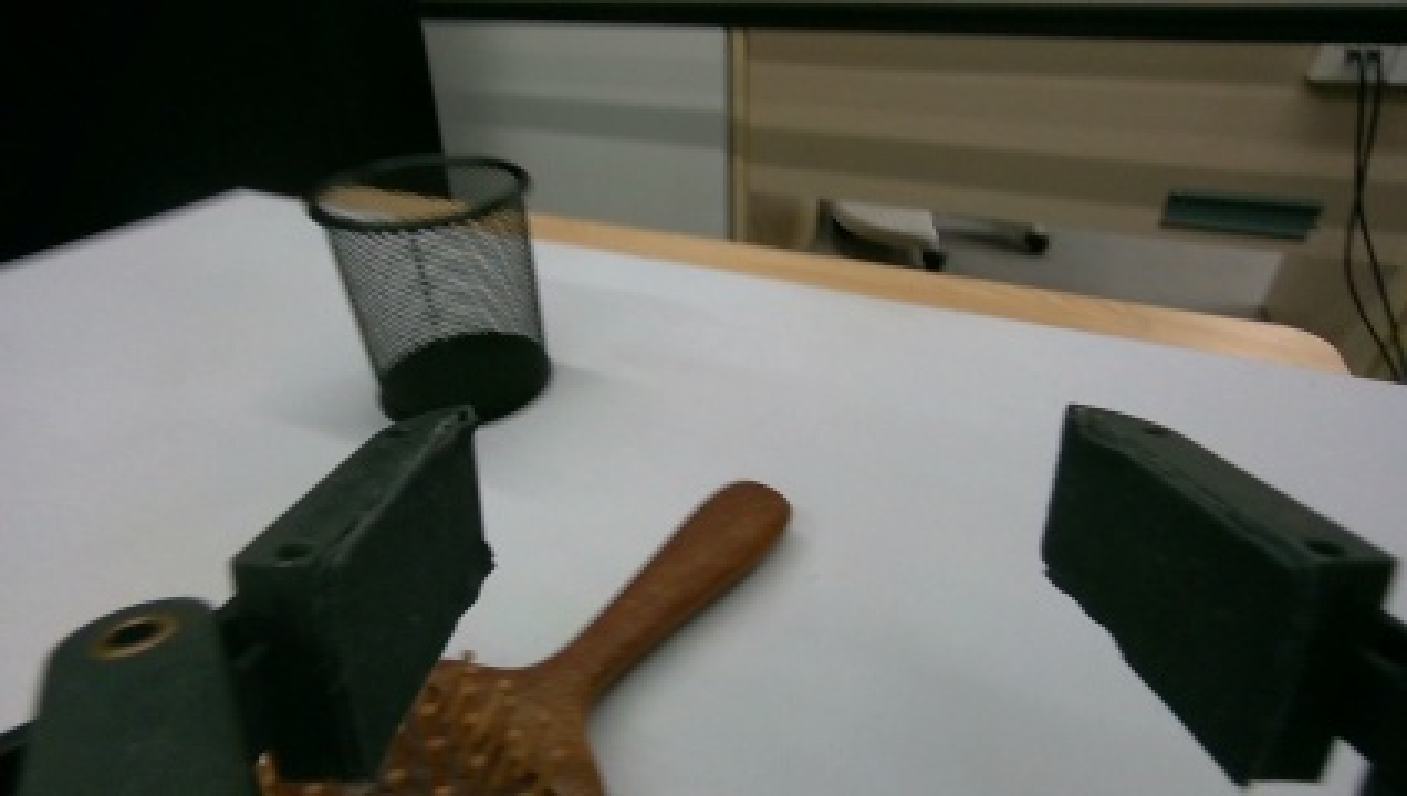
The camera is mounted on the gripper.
After a horizontal mirror of the image, is the handle found to the right or left of the cup? Left
If a tracker's offset is estimated x minus true x (rightward positive), and it put the estimate on the cup when the truth was the handle, is the offset positive or negative? Negative
In OpenGL-style texture coordinates with v = 0 at the bottom of the image, which has the greater v, the handle or the cup? The cup
With scissors working down from the picture's top, which of the handle or the cup do they reach first? The cup
